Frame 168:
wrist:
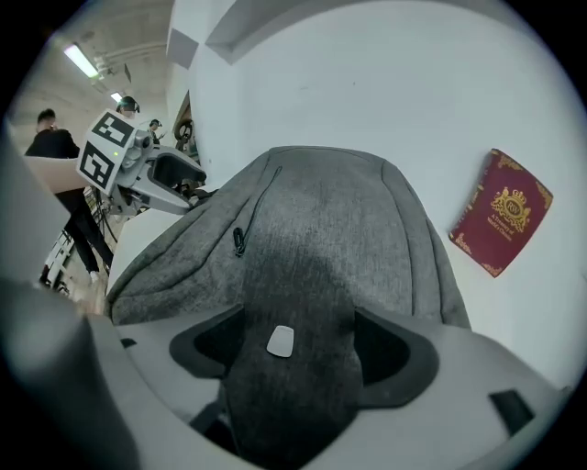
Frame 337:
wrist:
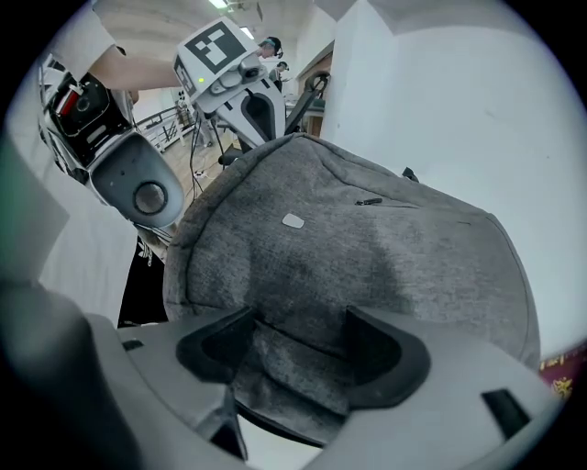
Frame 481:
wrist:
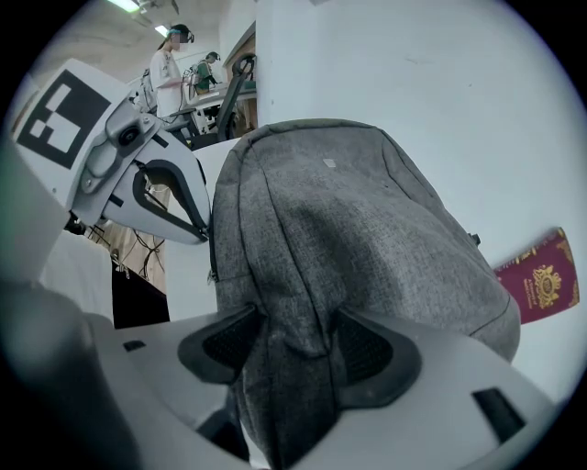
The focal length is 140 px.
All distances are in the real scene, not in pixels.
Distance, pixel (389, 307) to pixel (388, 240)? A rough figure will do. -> About 5cm.
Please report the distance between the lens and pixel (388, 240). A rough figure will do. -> About 9cm.
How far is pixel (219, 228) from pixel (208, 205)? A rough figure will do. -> About 3cm.
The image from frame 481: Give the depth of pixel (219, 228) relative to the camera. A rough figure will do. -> About 11cm.
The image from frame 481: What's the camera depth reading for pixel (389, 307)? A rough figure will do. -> About 7cm.
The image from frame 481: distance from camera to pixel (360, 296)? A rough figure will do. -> About 9cm.
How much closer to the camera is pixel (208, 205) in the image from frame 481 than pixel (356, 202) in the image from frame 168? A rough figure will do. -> 3cm.
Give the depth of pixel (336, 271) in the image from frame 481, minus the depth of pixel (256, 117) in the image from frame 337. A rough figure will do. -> -7cm.
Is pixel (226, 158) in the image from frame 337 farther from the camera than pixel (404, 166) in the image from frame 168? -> Yes.
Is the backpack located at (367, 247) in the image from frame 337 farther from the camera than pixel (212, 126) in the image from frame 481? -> No.
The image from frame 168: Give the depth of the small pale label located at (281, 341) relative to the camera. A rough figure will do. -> About 9cm.
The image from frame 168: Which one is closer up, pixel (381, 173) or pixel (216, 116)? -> Pixel (381, 173).
